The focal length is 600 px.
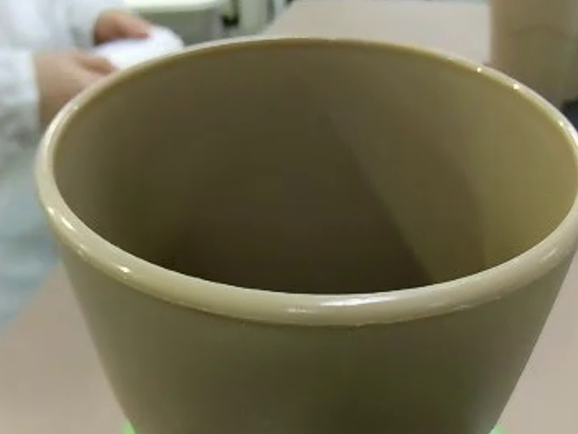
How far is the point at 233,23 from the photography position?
3.82m

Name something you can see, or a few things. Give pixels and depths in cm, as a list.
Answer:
- cup (312, 317): 5.7 cm

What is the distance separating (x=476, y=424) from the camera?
0.08 meters

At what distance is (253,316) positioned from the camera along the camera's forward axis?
5.8cm

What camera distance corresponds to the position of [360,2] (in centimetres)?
102.9

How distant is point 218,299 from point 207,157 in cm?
6.4

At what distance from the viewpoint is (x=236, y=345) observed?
0.06 metres

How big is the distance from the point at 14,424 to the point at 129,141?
241mm

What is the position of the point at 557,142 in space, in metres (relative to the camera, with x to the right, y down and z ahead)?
(0.042, -0.012, 0.089)

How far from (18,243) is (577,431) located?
55.5 cm

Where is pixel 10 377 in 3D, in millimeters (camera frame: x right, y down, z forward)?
(-156, 91, 308)

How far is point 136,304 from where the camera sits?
6.2 cm

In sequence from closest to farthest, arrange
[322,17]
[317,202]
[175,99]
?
[175,99] < [317,202] < [322,17]

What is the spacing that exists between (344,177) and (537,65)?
0.41m

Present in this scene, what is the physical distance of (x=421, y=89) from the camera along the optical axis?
11.3cm

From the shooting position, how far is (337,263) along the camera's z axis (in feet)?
0.45

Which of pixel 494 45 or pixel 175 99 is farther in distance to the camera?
pixel 494 45

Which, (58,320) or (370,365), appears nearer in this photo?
(370,365)
